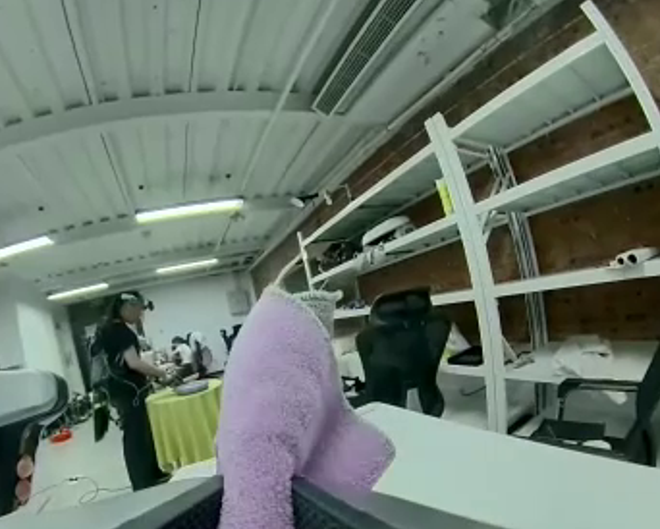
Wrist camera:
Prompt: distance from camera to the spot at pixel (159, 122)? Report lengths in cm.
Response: Approximately 204.5 cm.

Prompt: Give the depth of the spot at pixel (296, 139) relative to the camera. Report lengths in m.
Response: Approximately 3.388 m.

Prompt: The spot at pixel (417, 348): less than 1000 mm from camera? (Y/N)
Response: N.

